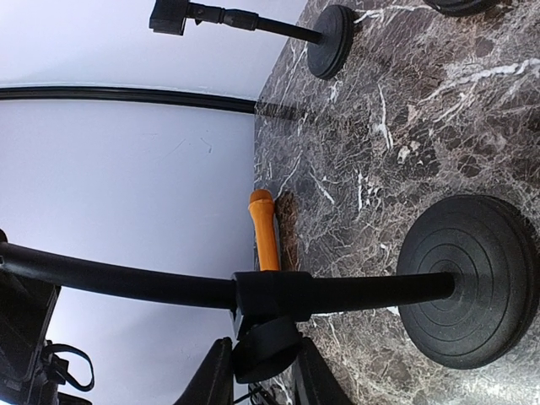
Q: How far into the scene is the spot at (46, 319), counting from the camera?
A: 0.138 m.
Q: I'd like the distance from the camera to the spot at (207, 152).
A: 0.762 m.
Q: between the spot at (324, 290) and the spot at (257, 143) which is further from camera
A: The spot at (257, 143).
Q: Check: the spot at (460, 325) nearer than 0.055 m to camera?
A: No.
Q: Depth estimate for the spot at (34, 161), please.
A: 0.617 m.
Q: Would you say the spot at (225, 164) sits under 1.4 m away from the camera?
A: Yes.
Q: Measure how far the spot at (46, 319) and the spot at (207, 152) are from each other.
A: 0.659 m.
